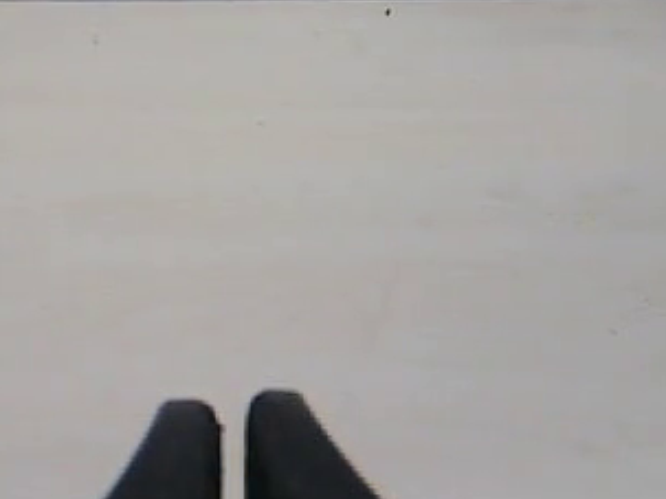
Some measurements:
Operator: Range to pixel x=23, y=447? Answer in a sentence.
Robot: Pixel x=23, y=447 appears at a camera distance of 0.366 m.
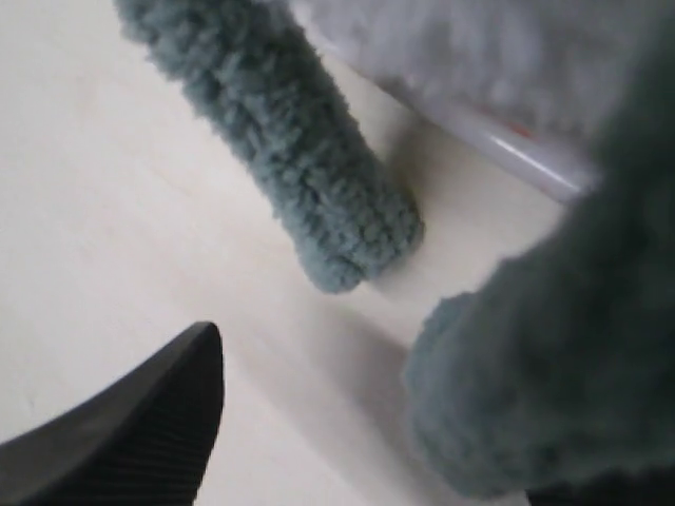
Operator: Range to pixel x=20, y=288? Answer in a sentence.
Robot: Pixel x=20, y=288 appears at a camera distance of 0.278 m.
